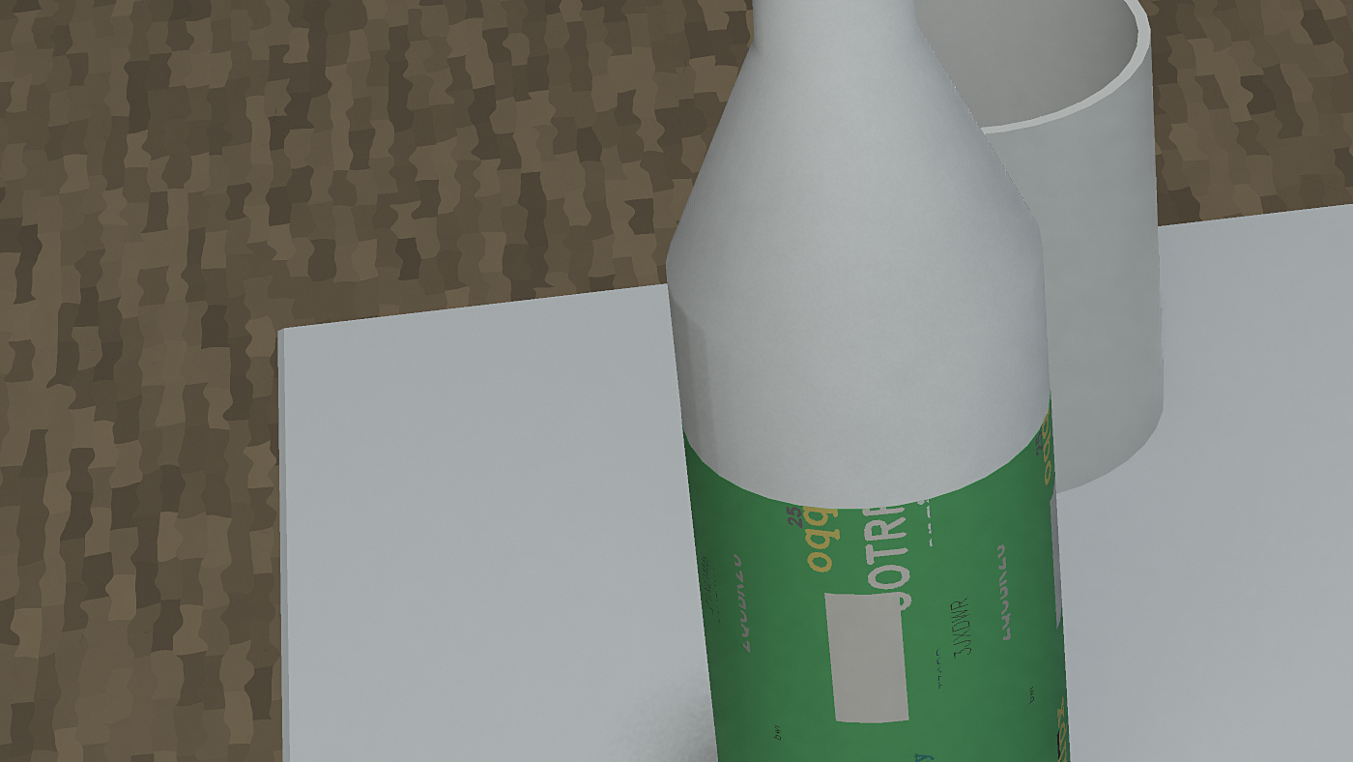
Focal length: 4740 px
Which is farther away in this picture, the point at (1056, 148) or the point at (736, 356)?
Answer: point at (1056, 148)
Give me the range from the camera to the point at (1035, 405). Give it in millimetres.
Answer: 957
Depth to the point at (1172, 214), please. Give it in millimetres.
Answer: 2997
